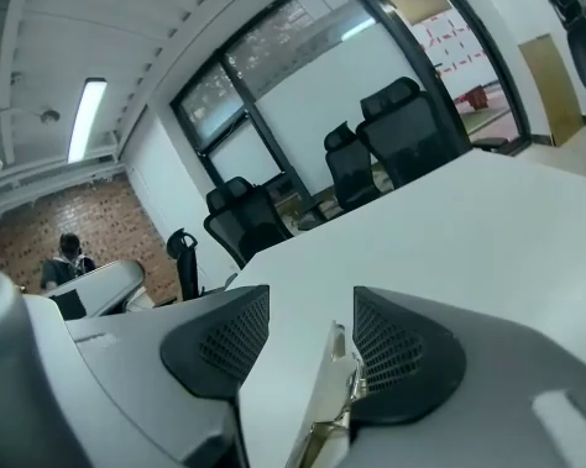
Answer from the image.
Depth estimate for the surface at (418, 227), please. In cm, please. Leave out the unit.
29.2
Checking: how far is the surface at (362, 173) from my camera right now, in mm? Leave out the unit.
1248
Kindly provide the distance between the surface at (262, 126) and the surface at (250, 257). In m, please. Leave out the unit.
1.297
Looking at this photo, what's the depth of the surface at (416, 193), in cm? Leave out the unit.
37.1
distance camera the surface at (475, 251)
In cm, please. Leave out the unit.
18.2
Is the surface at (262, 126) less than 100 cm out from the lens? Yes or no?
no
